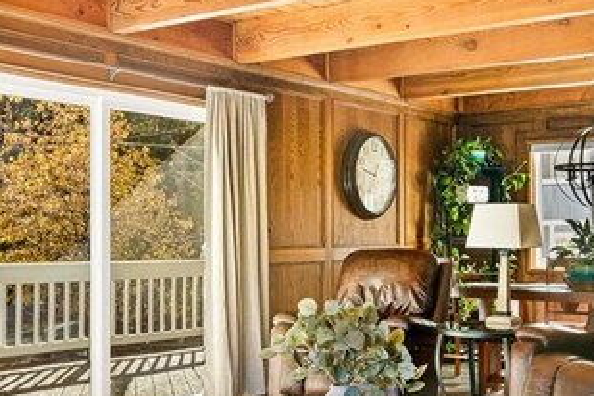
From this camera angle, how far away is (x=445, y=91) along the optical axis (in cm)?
846

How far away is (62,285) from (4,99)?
1.20 metres

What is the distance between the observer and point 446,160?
29.9 ft

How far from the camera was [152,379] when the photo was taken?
6768 mm

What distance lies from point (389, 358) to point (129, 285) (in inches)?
151

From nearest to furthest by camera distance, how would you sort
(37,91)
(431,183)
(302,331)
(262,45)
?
(302,331) < (37,91) < (262,45) < (431,183)

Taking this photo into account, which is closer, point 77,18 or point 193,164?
point 77,18

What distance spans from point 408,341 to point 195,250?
5.82 feet

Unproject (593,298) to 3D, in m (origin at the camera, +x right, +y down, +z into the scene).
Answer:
(1.97, 0.67, 6.36)

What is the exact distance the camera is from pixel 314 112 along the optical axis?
7.70m

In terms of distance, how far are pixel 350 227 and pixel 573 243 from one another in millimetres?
1960

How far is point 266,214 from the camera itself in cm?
694

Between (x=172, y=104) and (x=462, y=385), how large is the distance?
3050 millimetres

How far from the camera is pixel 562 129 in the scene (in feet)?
29.4

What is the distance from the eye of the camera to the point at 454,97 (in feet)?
29.4

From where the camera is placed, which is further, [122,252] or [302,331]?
[122,252]

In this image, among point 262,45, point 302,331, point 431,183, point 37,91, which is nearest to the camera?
point 302,331

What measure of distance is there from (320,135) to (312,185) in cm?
43

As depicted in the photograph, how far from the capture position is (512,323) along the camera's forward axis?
592cm

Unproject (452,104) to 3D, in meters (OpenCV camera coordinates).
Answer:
(1.53, -0.91, 9.46)

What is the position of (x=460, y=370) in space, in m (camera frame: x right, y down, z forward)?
(1.37, 1.45, 7.99)

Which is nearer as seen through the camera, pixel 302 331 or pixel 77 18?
pixel 302 331

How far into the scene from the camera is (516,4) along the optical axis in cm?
562
